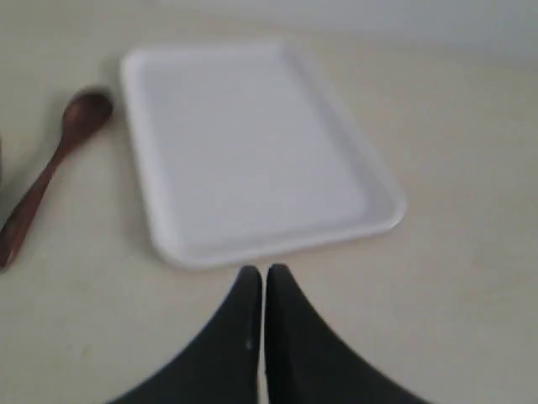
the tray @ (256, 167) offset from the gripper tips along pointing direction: 22.5 cm
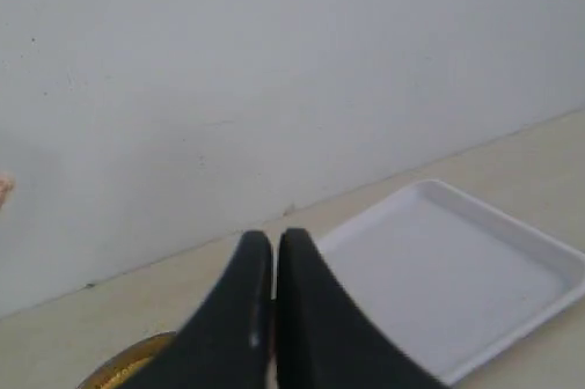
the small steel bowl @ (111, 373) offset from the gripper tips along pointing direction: 28.6 cm
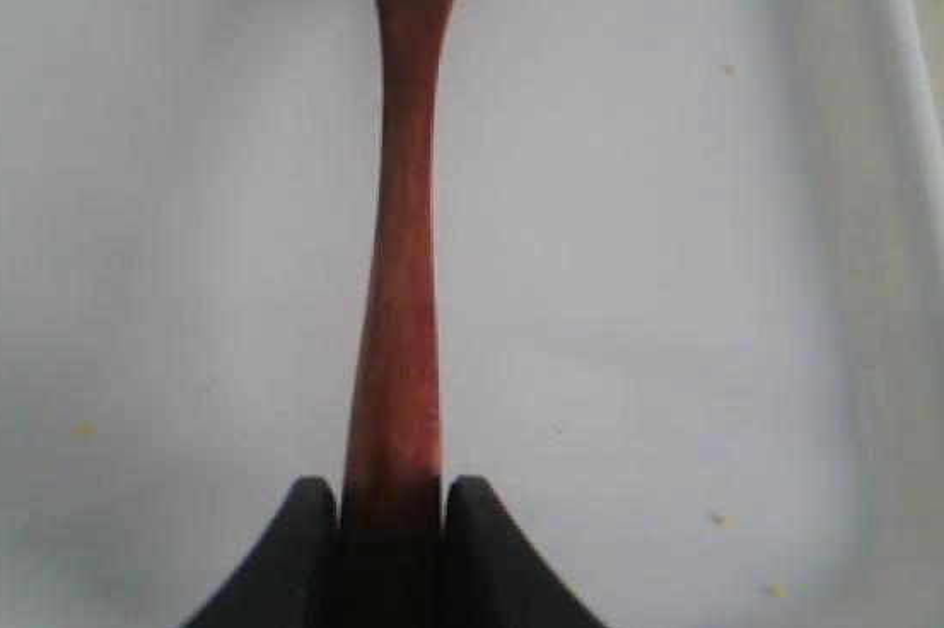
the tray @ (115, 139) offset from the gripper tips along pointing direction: 4.1 cm
